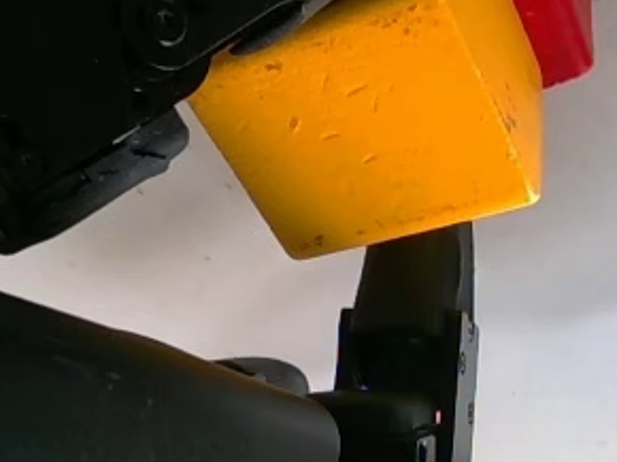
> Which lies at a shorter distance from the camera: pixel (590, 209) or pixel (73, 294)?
pixel (590, 209)
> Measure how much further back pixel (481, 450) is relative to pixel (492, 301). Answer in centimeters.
5.2
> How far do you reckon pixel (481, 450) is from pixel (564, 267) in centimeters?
10.3
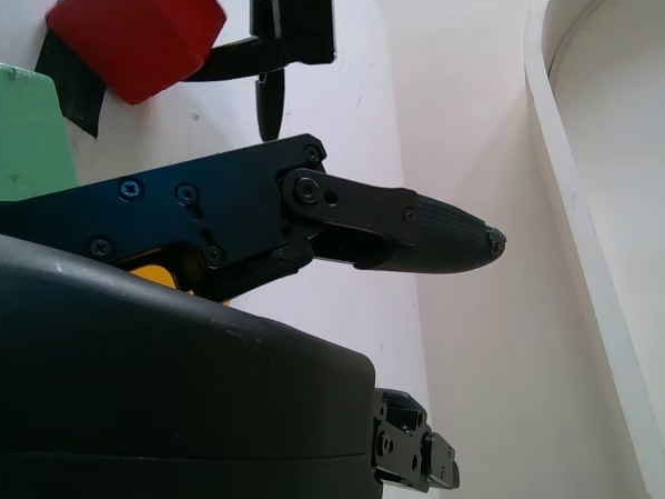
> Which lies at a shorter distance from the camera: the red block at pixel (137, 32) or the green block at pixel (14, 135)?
green block
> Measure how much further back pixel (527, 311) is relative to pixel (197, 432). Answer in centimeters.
72.8
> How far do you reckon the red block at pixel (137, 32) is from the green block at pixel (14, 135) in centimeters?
8.5
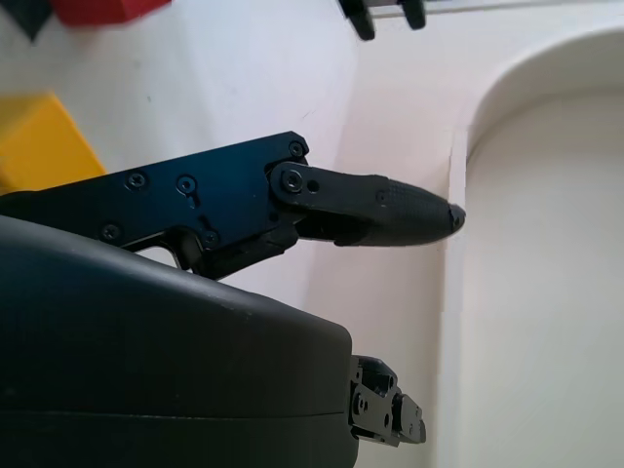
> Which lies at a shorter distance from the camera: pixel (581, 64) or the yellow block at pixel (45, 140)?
yellow block at pixel (45, 140)
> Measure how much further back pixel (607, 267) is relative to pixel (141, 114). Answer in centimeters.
55.4
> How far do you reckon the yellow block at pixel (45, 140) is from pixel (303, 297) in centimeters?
60.1
